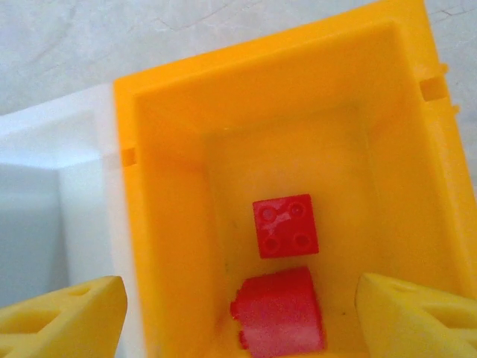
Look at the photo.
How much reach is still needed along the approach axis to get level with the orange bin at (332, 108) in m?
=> 0.10 m
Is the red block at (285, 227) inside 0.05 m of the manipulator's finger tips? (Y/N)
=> N
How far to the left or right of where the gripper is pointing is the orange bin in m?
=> Right 0.05 m
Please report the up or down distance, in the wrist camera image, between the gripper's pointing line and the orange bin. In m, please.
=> Up 0.03 m
